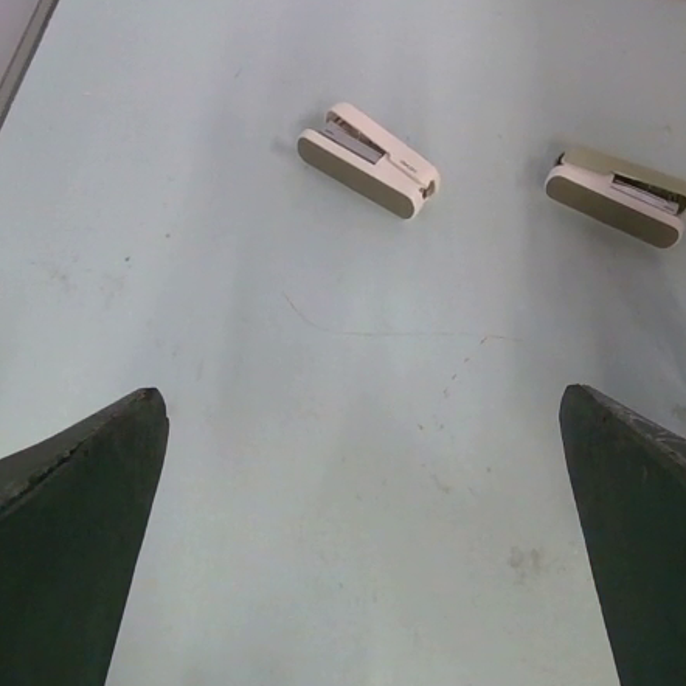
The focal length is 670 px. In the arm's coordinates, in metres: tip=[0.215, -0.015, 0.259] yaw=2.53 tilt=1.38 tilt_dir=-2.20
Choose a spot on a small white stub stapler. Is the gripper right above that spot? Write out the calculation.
Small white stub stapler: at (353, 151)
Spot straight below the gripper: (336, 568)
Offset right in the picture ~ 0.007 m
Offset up in the picture ~ 0.283 m
Picture right, in the arm's axes = (cos(yaw), sin(yaw)) = (cos(2.53), sin(2.53)) = (-0.819, 0.574)
Picture up, in the arm's axes = (-sin(yaw), cos(yaw)) = (-0.574, -0.819)
Move = offset right * picture right + offset up * picture up = 0.007 * (-0.819, 0.574) + 0.283 * (-0.574, -0.819) = (-0.168, -0.228) m
Target = tip + move = (0.215, -0.015) + (-0.168, -0.228) = (0.047, -0.243) m
Distance to move = sqrt((-0.168)**2 + (-0.228)**2) = 0.283 m
Lined up (within 0.02 m)? 0.283 >= 0.02, so no
